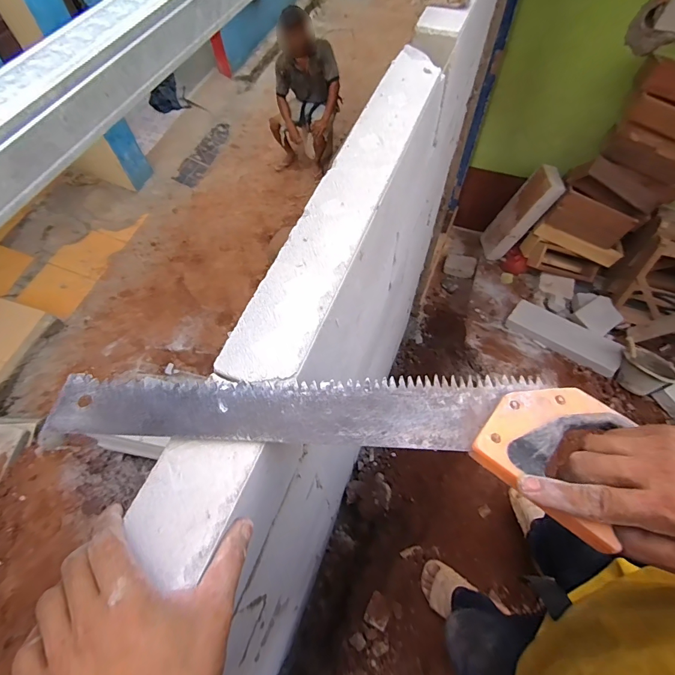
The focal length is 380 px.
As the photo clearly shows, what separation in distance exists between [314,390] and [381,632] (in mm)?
1292

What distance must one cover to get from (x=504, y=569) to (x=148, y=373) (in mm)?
2367

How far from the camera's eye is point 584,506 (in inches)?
10.49

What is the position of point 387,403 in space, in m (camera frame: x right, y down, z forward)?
(0.044, 0.057, 0.335)

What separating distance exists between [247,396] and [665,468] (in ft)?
1.032

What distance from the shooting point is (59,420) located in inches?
12.41

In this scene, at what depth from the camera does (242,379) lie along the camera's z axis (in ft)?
1.121

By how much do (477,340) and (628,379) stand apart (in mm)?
833

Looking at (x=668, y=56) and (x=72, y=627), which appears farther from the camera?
(x=668, y=56)

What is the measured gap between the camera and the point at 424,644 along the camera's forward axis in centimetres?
119.0

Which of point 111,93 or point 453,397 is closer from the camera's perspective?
point 111,93

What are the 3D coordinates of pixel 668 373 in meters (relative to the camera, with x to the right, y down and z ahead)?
(1.725, 0.190, 1.997)

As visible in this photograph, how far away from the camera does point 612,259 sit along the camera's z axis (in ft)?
7.808

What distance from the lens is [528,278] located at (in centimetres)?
258.1

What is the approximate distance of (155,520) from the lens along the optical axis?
28.9 centimetres

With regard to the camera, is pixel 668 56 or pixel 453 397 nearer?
pixel 453 397

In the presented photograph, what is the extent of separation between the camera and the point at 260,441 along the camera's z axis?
0.313 metres

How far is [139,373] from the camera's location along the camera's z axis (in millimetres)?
2630

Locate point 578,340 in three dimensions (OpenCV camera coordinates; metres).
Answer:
(1.411, 0.019, 2.240)

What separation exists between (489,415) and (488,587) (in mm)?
1228

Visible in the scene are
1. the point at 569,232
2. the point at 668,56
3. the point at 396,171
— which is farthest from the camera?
the point at 569,232

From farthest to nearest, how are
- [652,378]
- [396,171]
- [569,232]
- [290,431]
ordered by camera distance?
[569,232], [652,378], [396,171], [290,431]

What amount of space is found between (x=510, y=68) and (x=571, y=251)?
111.5 centimetres
